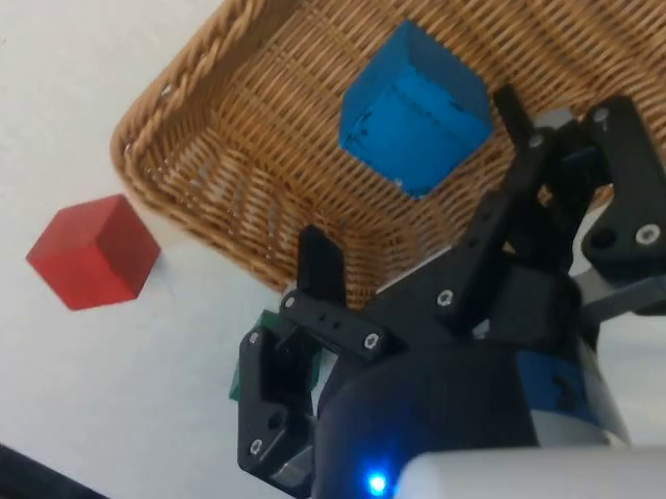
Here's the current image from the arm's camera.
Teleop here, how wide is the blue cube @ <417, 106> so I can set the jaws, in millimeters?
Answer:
63
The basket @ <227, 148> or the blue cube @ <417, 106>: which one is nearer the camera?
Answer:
blue cube
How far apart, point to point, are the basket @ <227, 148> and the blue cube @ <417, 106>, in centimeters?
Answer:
13
